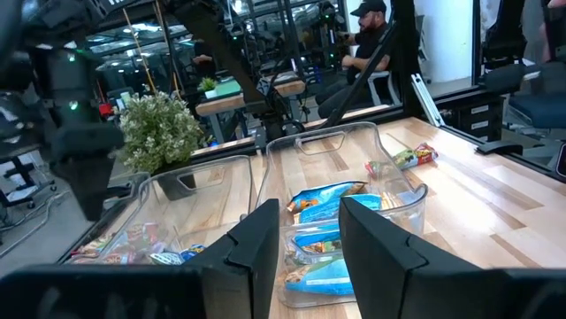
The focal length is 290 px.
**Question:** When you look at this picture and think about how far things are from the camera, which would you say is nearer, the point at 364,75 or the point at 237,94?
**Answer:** the point at 364,75

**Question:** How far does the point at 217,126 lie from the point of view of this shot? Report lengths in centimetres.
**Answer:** 217.7 centimeters

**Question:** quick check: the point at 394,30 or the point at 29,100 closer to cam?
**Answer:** the point at 29,100

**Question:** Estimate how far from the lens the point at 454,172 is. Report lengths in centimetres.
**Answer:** 45.5 centimeters

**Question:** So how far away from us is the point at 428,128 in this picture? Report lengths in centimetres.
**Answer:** 64.9 centimeters

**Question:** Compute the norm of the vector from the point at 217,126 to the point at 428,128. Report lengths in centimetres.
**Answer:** 175.7 centimeters

